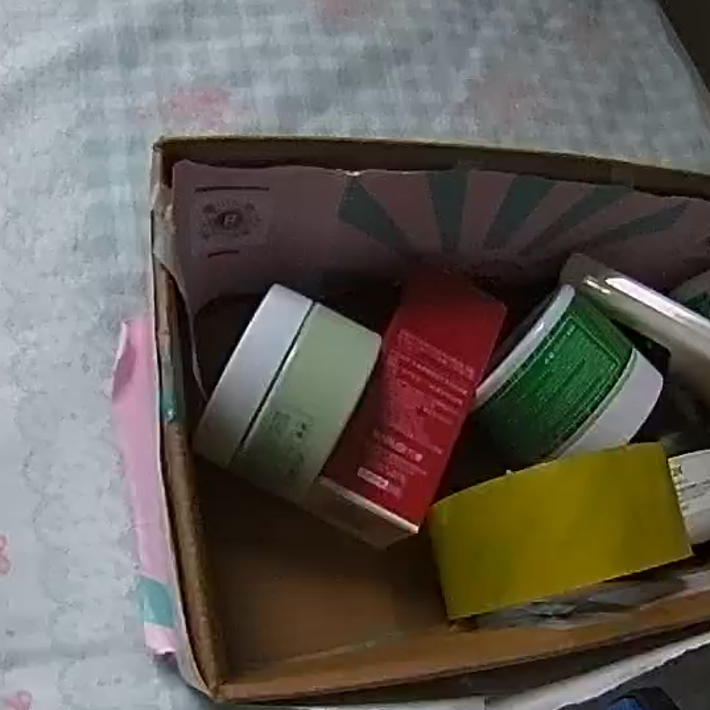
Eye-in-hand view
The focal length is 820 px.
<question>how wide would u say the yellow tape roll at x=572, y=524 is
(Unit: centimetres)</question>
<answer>About 4.1 cm, judging by the image.</answer>
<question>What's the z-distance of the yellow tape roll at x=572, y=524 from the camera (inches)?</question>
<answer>Maybe 9.5 in.</answer>
